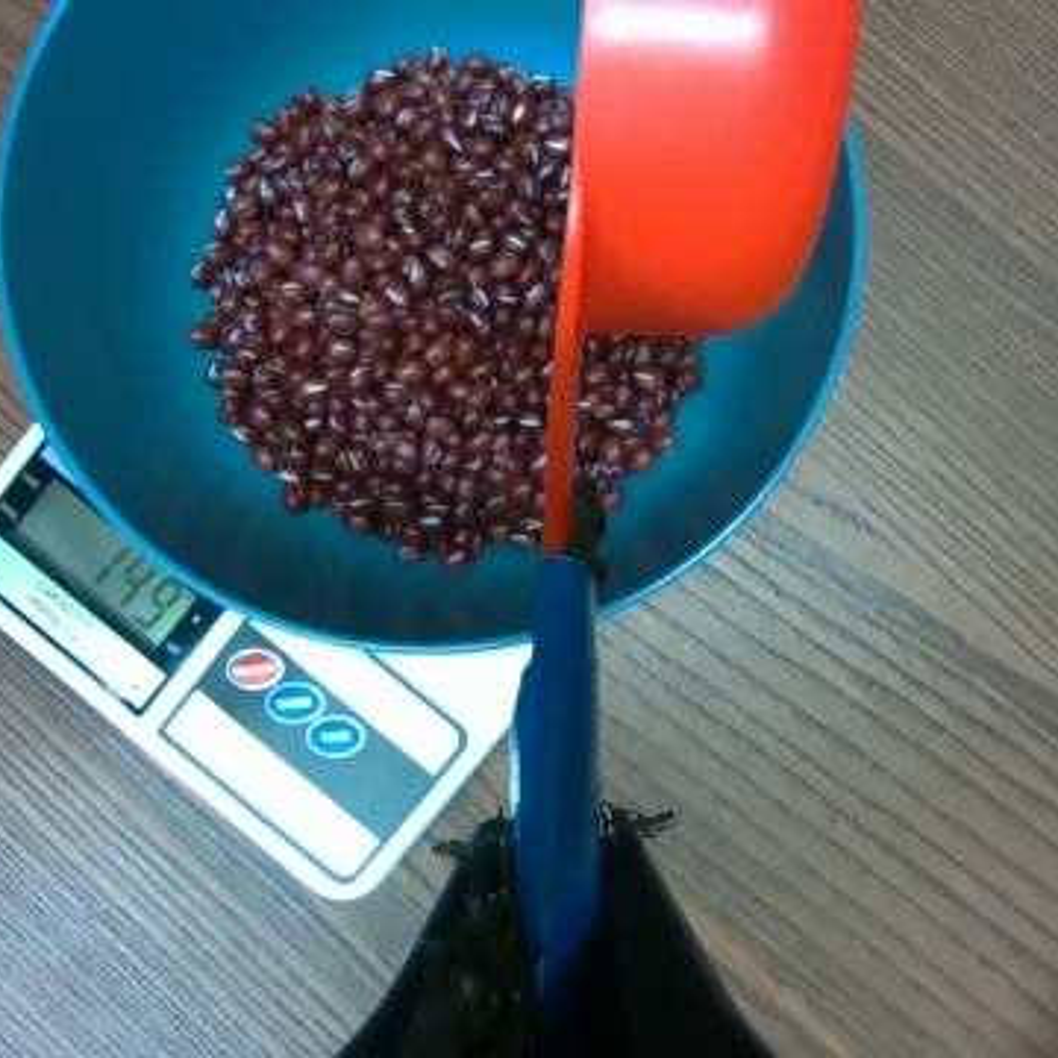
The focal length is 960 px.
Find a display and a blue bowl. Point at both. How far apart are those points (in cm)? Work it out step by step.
Display: at (66, 530), depth ≈ 25.7 cm
Blue bowl: at (151, 77), depth ≈ 20.6 cm
Gap across the image ≈ 10.9 cm
Depth gap = 25.7 − 20.6 = 5.1 cm
Distance = √(gap across the image² + depth gap²) = √(10.9² + 5.1²) = 12.0 cm
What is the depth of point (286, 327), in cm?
22.5
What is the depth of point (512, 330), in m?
0.22
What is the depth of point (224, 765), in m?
0.26
